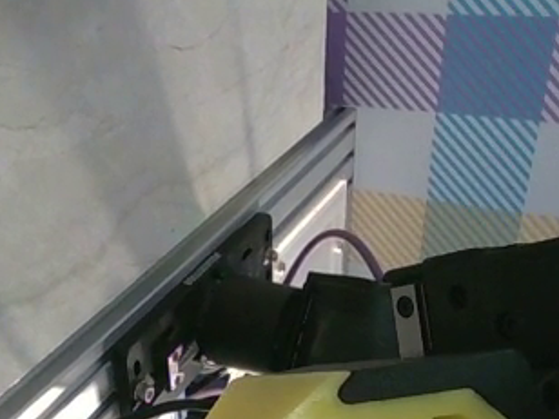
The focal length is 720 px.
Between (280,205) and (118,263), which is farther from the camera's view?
(280,205)

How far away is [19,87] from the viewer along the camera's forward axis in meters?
0.293

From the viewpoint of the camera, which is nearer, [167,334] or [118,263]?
[118,263]

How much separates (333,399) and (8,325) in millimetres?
223

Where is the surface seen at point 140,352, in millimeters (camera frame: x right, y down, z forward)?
(-81, 83, 404)

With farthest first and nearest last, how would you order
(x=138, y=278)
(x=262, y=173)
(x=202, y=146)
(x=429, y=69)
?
(x=429, y=69), (x=262, y=173), (x=202, y=146), (x=138, y=278)

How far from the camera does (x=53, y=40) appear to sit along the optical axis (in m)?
0.309

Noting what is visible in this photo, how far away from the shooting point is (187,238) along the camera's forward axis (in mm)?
453

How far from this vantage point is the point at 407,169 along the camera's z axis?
737 mm

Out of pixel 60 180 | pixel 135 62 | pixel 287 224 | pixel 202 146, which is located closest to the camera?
pixel 60 180

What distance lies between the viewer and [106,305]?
37.9 centimetres

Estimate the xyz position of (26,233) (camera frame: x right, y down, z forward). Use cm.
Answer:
(-11.4, 1.0, 31.0)

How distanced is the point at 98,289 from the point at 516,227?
47.2 centimetres

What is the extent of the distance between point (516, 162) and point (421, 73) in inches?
4.62

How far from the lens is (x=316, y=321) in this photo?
16.48 inches

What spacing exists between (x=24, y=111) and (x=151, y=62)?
0.330 feet

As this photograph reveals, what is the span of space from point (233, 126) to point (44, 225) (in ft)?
0.631

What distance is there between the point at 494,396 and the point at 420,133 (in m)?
0.596

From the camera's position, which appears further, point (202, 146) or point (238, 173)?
point (238, 173)

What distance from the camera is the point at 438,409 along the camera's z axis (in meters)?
0.133

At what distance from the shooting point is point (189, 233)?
1.493ft

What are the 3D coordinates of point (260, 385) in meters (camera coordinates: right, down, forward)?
(-0.004, 0.035, 0.141)

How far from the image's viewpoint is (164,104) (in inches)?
15.82
